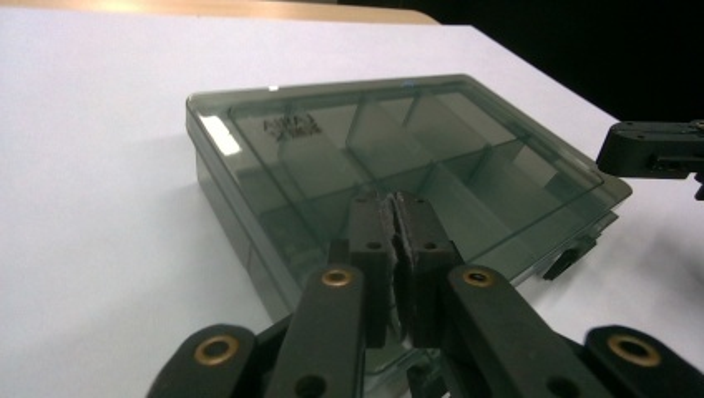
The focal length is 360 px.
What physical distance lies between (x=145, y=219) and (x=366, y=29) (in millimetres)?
334

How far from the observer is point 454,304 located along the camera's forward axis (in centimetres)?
6.7

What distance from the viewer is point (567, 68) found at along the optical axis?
0.88 meters

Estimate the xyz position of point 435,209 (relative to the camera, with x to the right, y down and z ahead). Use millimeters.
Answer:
(40, 5, 173)

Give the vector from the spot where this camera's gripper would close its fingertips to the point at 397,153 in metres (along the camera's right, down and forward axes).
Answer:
(0.013, -0.030, 0.065)

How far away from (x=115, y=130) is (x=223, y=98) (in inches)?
2.88

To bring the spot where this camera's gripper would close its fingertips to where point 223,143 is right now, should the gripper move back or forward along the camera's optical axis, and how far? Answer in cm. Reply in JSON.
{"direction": "forward", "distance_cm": 3.1}

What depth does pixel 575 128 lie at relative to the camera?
0.37 m

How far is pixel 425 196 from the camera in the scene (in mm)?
178

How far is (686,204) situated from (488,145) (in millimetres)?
247

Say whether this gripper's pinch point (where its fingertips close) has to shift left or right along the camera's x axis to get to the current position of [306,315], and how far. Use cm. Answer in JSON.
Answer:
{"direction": "left", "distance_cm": 1.7}

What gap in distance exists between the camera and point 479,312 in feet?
0.20

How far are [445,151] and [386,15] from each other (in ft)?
1.37

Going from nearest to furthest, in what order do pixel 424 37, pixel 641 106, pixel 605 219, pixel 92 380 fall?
pixel 92 380
pixel 605 219
pixel 424 37
pixel 641 106

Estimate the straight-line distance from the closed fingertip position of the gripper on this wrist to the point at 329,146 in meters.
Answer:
0.06

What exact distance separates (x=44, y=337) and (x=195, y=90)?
0.17 metres

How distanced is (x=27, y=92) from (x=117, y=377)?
169mm

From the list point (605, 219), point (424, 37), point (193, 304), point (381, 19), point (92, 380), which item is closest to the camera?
point (92, 380)

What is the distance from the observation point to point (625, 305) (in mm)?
206

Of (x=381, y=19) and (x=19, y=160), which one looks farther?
(x=381, y=19)

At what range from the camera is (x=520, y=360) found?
0.05 meters

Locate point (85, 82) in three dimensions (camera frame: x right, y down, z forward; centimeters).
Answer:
(-15.7, -6.9, 21.0)

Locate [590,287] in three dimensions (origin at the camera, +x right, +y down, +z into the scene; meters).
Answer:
(0.138, 0.051, 0.208)

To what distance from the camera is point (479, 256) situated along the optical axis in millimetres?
137

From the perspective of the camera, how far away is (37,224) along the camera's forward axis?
143 mm

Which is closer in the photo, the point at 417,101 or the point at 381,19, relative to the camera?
the point at 417,101

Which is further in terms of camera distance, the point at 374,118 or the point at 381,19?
the point at 381,19
